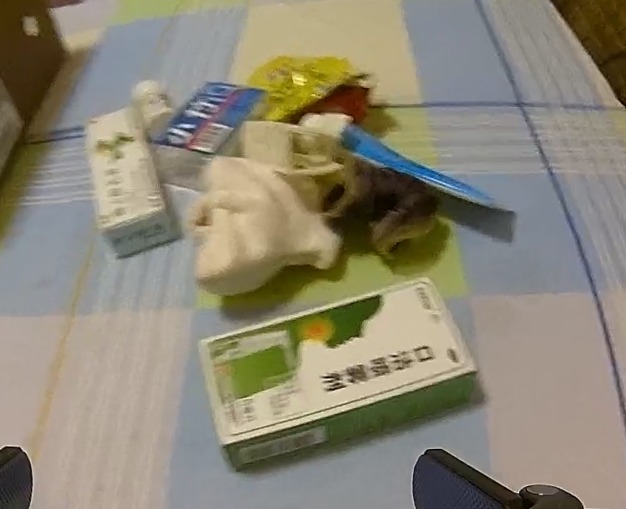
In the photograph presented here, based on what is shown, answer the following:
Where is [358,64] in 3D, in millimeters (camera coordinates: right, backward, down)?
(38, -433, -144)

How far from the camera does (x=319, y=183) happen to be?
0.304 metres

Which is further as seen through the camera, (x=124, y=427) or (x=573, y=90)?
(x=573, y=90)

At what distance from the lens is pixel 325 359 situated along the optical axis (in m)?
0.248

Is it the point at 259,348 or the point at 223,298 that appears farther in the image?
the point at 223,298

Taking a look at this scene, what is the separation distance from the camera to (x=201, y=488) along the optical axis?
241 mm

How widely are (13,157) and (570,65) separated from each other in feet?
1.433

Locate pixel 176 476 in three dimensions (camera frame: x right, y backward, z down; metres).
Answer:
(-0.060, -0.246, 0.099)

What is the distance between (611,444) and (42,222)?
35.1cm

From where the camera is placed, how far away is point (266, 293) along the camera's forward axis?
0.305m

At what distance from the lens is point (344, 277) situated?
0.308 metres

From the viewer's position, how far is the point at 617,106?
39.3 centimetres

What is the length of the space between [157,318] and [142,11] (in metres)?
0.364

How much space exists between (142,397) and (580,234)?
0.838ft

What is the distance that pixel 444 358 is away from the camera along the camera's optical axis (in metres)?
0.244

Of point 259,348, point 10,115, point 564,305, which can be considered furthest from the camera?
point 10,115

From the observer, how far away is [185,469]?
0.248 metres

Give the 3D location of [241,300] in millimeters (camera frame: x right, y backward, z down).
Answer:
(-37, -303, 24)

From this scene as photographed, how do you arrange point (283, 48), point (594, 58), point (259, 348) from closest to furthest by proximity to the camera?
1. point (259, 348)
2. point (283, 48)
3. point (594, 58)

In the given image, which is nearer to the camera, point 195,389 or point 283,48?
point 195,389

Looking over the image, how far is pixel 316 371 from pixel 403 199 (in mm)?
107

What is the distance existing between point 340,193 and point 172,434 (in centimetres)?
14.5

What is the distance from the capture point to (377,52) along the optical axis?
0.443 meters
